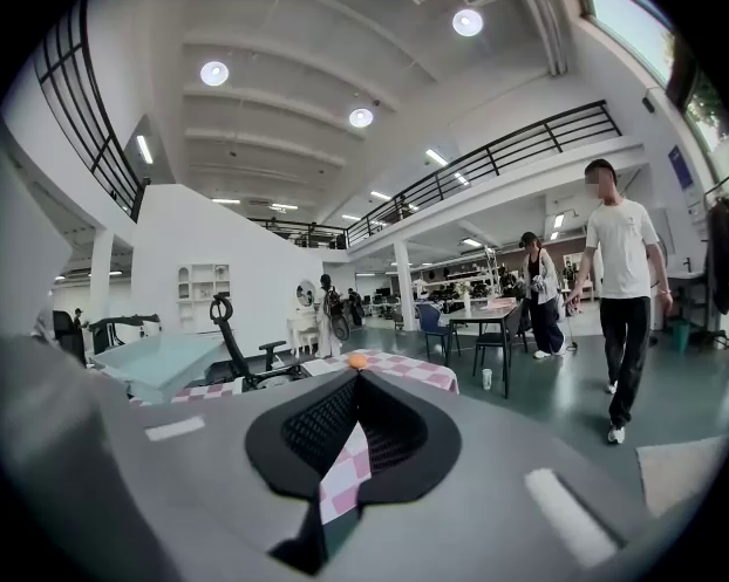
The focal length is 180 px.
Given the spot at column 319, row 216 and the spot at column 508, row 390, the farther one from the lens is the spot at column 319, row 216.
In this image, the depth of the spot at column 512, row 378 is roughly 1.48 meters.
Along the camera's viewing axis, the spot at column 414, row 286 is 4.35 meters out.
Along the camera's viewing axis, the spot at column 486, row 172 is 2.62 meters out.
